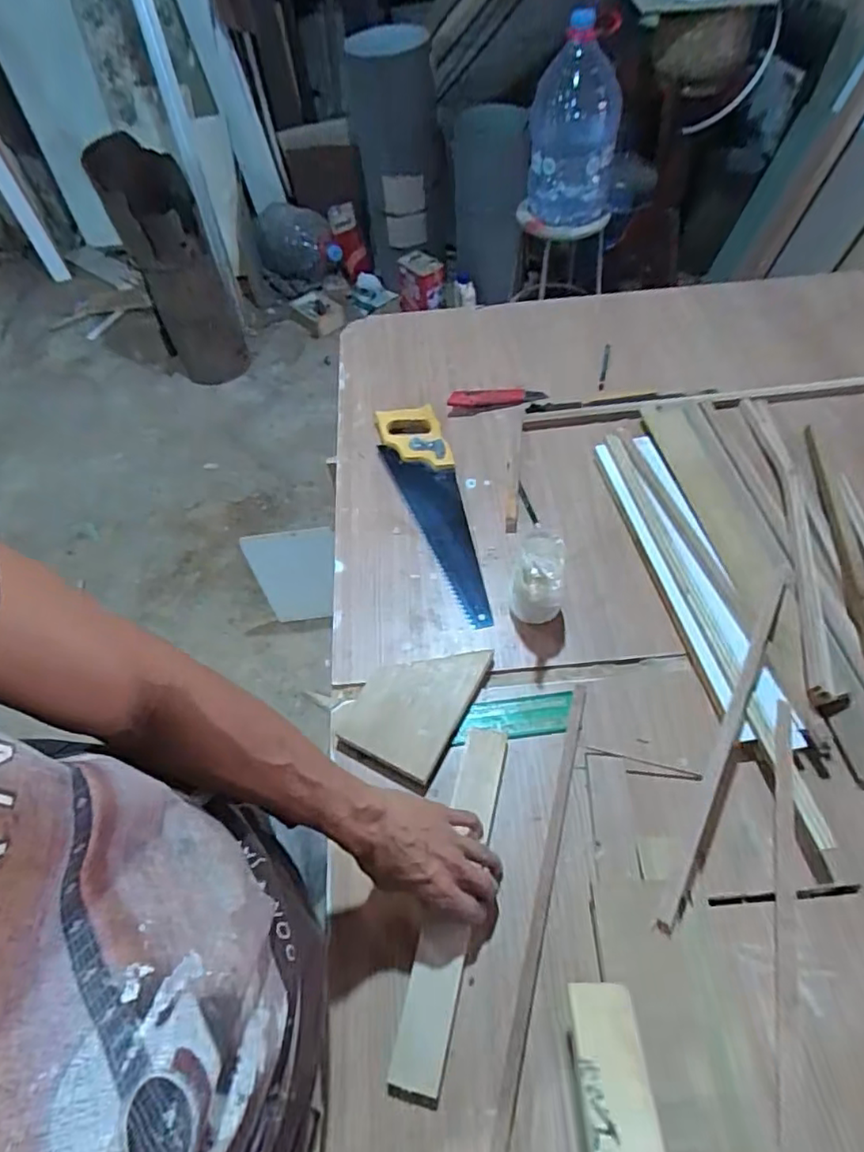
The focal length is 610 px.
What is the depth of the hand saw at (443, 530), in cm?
87.2
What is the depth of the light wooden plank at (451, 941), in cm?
58.4
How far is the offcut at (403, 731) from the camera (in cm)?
70.1
